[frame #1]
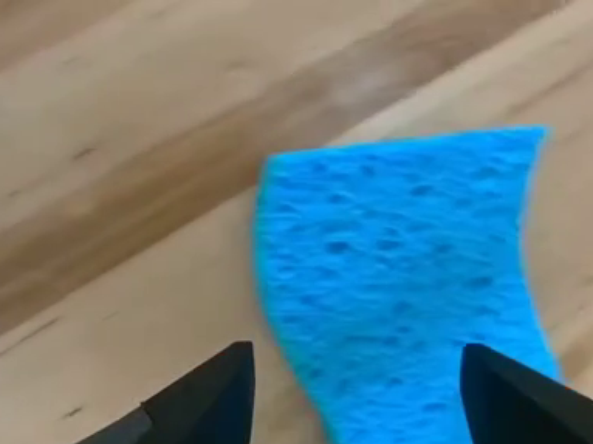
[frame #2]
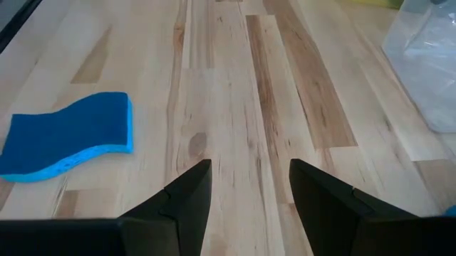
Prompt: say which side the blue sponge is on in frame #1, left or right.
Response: right

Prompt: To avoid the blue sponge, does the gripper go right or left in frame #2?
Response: right

